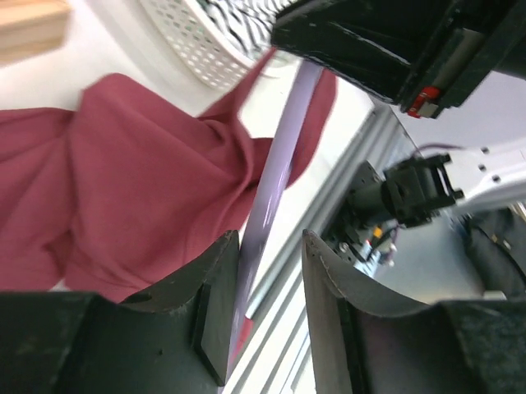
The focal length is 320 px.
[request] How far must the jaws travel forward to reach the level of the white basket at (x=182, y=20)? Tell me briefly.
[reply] Around 26.3 centimetres forward.
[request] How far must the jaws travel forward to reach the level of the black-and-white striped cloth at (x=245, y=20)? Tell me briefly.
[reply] Around 36.4 centimetres forward.
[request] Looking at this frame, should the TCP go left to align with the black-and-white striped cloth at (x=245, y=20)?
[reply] yes
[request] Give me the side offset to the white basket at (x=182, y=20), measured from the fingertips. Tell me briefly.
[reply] Just about 9.0 centimetres to the left.
